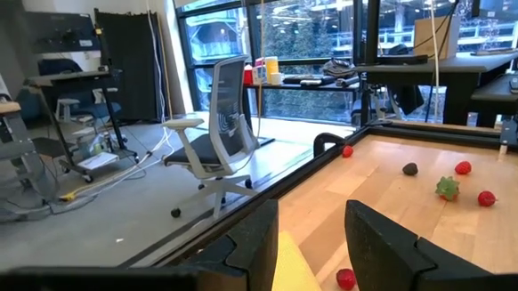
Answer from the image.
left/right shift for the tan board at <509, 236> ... 28.2 centimetres to the right
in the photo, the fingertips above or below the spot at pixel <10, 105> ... Below
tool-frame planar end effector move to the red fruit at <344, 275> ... 5.2 centimetres to the right / 16.9 centimetres down
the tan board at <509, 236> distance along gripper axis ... 22.4 centimetres
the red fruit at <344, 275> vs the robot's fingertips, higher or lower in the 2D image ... Lower
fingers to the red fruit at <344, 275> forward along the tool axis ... 15.7 centimetres
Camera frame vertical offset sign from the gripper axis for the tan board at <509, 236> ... Down
